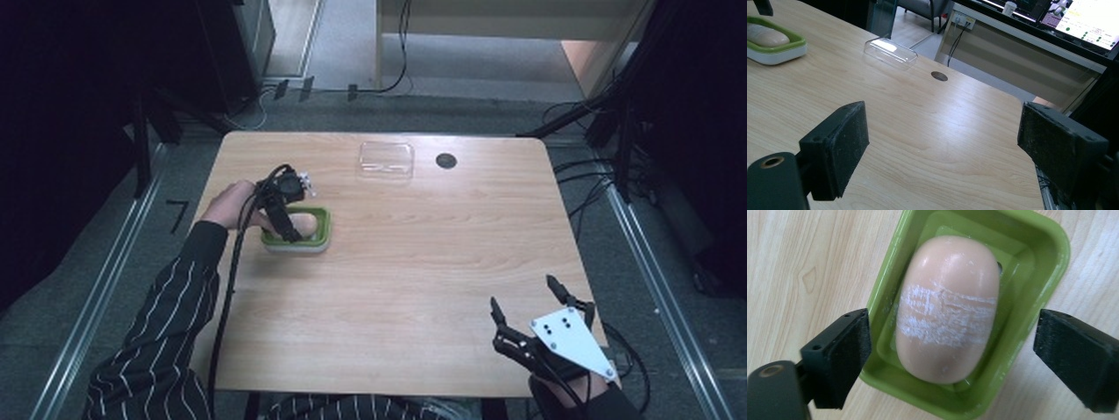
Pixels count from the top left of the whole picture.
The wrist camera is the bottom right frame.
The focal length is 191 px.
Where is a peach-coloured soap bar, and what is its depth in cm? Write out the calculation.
Pixel: (949, 311)
Endpoints: (932, 382), (961, 237)
Span in pixels = √((961 - 932)² + (382 - 237)²) = 148 px
Physical span ≈ 8.7 cm
Depth = focal length × physical span / span in pixels = 191 × 8.7 / 148 = 11.2 cm
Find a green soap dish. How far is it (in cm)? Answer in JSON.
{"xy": [1050, 249], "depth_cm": 10.3}
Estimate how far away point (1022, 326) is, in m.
0.11
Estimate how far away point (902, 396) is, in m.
0.12
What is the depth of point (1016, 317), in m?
0.11
